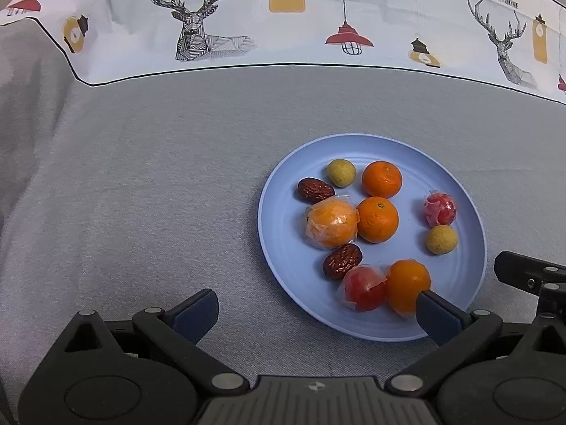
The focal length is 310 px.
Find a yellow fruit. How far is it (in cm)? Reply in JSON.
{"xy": [443, 237], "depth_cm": 24.9}
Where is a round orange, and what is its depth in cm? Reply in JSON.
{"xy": [381, 178], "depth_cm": 27.0}
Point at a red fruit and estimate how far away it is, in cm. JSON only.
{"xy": [438, 206], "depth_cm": 26.1}
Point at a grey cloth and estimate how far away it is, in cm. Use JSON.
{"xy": [131, 187], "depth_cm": 25.6}
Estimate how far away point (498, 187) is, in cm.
32.5
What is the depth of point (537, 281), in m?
0.13
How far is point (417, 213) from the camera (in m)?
0.28
